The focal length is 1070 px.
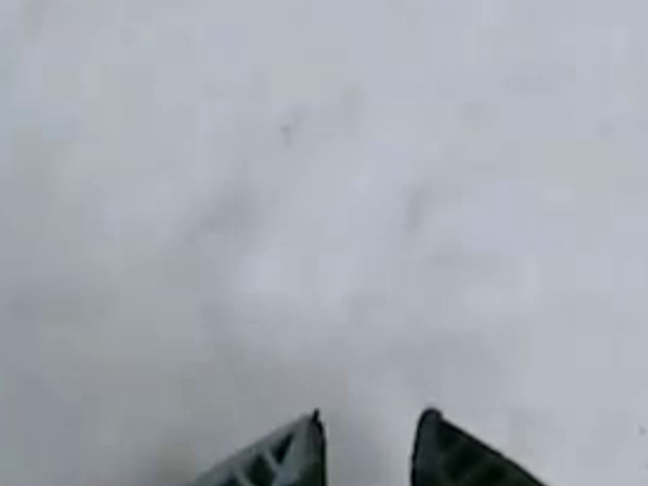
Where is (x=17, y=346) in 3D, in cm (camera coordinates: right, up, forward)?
(-3.8, -1.3, 13.8)

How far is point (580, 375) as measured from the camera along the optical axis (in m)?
0.142

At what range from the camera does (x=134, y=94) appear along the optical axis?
0.487 feet

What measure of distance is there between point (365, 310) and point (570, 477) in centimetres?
3.5

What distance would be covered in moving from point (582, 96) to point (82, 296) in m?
0.075

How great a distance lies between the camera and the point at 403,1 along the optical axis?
0.156 m

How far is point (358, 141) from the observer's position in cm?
14.9

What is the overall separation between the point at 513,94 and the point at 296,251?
3.9cm

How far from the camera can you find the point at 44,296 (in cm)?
14.0

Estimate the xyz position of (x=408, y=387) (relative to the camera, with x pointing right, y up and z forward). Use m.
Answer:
(0.011, -0.019, 0.140)

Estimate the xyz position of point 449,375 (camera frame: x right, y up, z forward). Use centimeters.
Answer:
(1.7, -1.7, 14.1)

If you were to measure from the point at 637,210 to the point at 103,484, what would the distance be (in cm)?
8.1

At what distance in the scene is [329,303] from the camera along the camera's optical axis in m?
0.143

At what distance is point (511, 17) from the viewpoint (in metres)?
0.156

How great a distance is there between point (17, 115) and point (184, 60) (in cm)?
2.3

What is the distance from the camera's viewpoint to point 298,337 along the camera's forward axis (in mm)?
141

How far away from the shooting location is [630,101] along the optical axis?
0.154 meters
